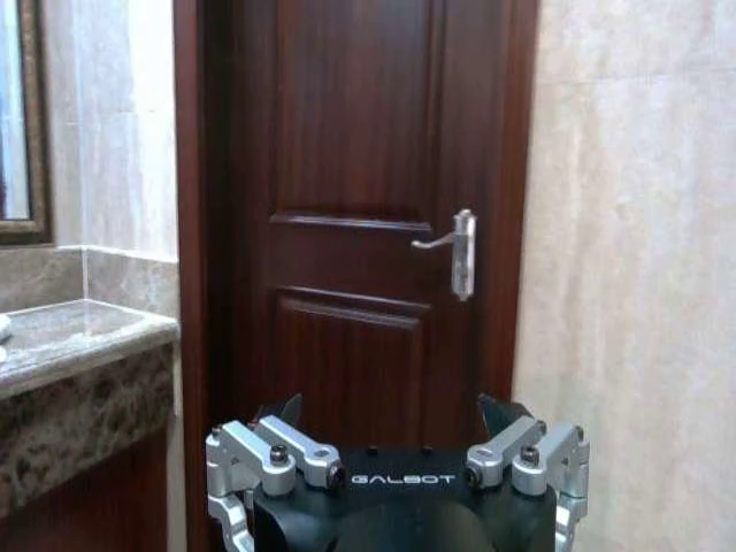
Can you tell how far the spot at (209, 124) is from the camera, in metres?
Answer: 0.928
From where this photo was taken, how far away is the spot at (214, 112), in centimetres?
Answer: 93.6
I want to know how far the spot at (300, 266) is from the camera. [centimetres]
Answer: 95.9
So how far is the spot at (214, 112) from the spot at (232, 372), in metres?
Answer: 0.524
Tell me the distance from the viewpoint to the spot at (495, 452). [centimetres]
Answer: 13.1
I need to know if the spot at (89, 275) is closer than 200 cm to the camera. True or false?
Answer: true
